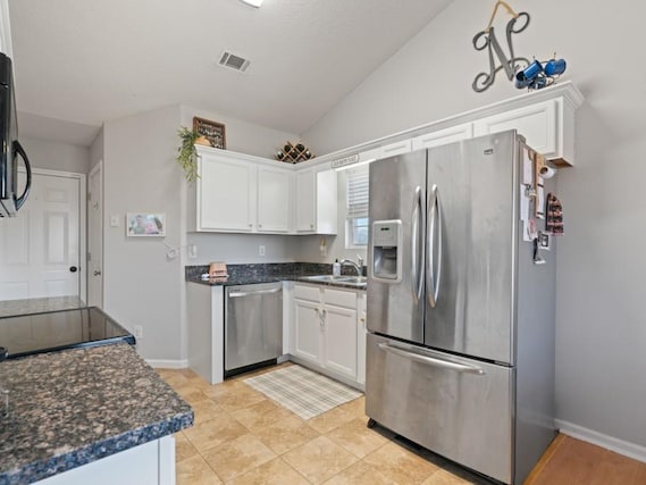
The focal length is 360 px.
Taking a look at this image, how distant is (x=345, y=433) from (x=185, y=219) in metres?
2.48

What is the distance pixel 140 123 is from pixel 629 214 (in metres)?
4.14

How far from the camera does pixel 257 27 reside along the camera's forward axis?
292 centimetres

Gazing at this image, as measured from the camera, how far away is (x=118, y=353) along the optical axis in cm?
107

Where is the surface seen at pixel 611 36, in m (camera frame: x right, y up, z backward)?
(1.82, 1.30, -2.23)

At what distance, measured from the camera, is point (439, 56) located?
3.15 m

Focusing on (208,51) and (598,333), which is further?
(208,51)

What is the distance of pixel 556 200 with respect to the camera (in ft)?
7.36

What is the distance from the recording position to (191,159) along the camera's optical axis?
3.44 meters

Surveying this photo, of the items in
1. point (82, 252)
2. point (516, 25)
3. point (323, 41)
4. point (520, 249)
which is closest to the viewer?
point (520, 249)

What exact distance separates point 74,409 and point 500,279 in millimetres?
1786

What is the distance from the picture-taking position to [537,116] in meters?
2.23

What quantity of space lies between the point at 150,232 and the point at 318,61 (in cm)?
235

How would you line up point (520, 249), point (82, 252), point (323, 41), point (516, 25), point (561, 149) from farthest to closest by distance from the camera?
point (82, 252) → point (323, 41) → point (516, 25) → point (561, 149) → point (520, 249)

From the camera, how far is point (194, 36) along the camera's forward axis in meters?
2.88

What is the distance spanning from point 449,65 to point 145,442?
11.2ft

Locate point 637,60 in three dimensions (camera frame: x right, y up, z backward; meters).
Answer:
(1.91, 1.10, -2.14)

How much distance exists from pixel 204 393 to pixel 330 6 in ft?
10.9

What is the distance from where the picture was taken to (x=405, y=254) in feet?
7.20

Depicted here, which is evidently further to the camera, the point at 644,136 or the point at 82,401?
the point at 644,136

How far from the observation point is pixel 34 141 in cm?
422

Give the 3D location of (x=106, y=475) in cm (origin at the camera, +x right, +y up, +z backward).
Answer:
(-37, -40, -62)

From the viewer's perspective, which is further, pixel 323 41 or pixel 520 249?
pixel 323 41
